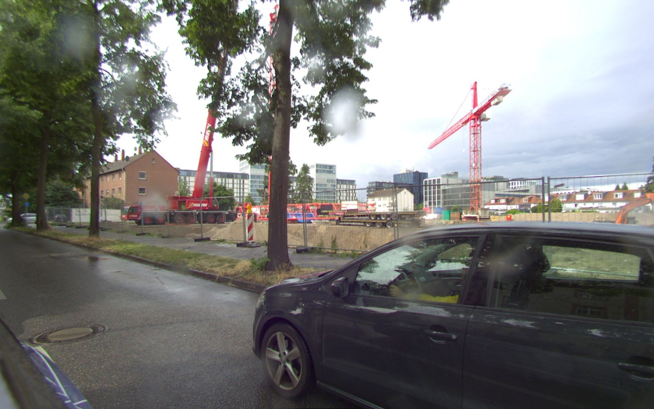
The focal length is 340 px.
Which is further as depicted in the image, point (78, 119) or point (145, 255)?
point (78, 119)

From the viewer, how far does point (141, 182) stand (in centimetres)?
6138

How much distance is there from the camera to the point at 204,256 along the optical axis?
33.6ft

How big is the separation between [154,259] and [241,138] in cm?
460

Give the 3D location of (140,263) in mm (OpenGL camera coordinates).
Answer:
(-5471, -1768, -10241)

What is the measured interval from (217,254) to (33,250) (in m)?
9.16

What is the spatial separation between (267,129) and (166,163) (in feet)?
207

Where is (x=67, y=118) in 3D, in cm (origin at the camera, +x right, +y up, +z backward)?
(-2053, 662, -2743)

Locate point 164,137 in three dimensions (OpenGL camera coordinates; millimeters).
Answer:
(-8572, 3485, -18448)

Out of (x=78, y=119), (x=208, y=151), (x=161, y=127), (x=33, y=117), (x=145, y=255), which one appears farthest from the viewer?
(x=208, y=151)

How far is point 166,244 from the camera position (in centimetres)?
1451

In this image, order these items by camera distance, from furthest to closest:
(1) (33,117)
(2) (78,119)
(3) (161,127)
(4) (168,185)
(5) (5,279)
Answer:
1. (4) (168,185)
2. (2) (78,119)
3. (1) (33,117)
4. (3) (161,127)
5. (5) (5,279)

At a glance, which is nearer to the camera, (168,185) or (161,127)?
(161,127)

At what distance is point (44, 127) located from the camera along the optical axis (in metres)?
22.4

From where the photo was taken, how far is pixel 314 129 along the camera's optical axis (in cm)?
979

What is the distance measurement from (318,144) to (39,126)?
2283 centimetres

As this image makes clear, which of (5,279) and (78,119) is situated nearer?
(5,279)

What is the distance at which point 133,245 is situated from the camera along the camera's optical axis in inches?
555

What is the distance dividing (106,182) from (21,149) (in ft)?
127

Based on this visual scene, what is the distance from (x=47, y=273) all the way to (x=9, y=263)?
281 centimetres

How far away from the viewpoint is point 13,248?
14394mm

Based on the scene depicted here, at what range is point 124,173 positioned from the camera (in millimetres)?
59741

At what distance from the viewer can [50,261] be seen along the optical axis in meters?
10.5
